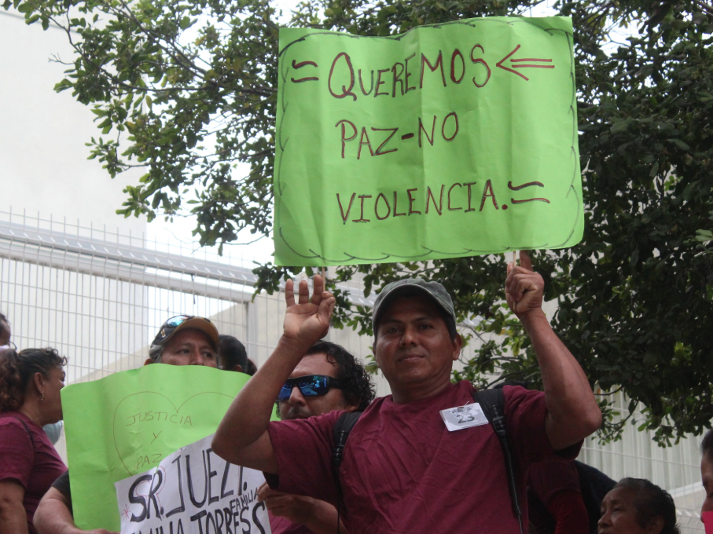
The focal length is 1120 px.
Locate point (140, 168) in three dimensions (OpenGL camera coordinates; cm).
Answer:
(-342, 156, -1786)

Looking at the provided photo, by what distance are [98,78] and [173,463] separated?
392cm

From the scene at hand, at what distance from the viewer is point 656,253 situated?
9086 mm

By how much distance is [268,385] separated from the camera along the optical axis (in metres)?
3.08

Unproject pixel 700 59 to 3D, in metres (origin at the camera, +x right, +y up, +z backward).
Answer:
(1.65, 1.00, -5.29)

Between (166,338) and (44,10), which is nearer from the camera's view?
(166,338)

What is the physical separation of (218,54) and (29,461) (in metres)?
3.60

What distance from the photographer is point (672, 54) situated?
5.49m

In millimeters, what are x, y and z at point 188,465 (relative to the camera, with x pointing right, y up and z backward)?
(-603, -712, -4040)

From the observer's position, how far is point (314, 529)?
349cm

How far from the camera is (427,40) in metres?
3.61

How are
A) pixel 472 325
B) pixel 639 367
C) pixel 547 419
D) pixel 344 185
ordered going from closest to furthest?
pixel 547 419
pixel 344 185
pixel 639 367
pixel 472 325

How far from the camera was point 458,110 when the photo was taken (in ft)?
11.6

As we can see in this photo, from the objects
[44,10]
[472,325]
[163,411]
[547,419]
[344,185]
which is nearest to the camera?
[547,419]

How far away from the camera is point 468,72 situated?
11.7 feet

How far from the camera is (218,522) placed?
12.9ft

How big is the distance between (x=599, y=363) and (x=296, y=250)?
2.41 m

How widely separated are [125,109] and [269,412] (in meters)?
5.26

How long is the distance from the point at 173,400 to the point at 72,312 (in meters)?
3.37

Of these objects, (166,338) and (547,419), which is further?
(166,338)

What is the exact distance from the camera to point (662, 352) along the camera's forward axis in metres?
5.43

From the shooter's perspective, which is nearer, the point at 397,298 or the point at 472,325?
the point at 397,298

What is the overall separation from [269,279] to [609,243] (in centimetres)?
212
